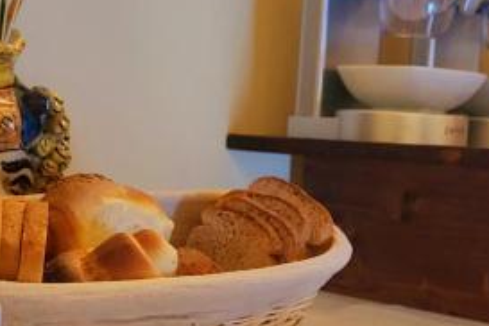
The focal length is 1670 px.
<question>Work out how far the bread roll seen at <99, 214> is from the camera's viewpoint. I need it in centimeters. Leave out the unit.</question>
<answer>105.7</answer>
